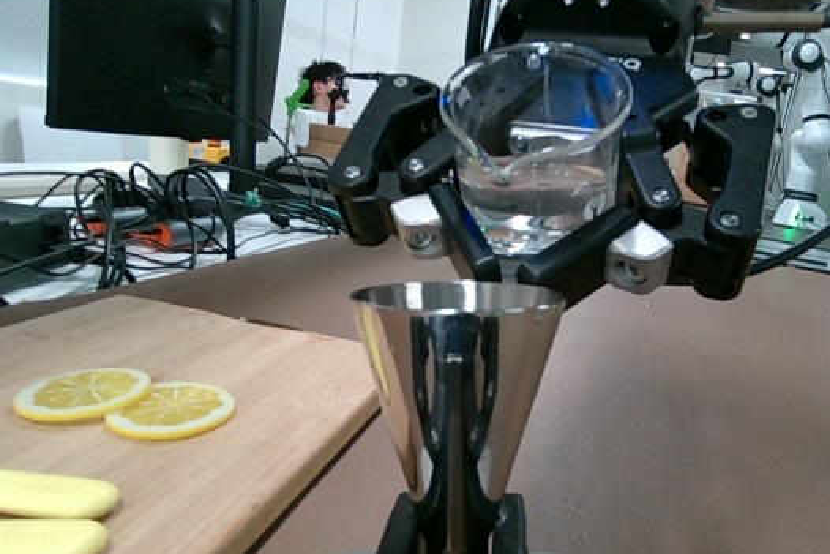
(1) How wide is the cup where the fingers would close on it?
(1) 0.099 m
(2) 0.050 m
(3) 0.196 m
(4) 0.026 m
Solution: (2)
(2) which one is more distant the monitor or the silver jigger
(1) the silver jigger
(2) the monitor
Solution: (2)
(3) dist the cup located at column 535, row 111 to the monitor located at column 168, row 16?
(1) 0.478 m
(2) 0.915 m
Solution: (2)
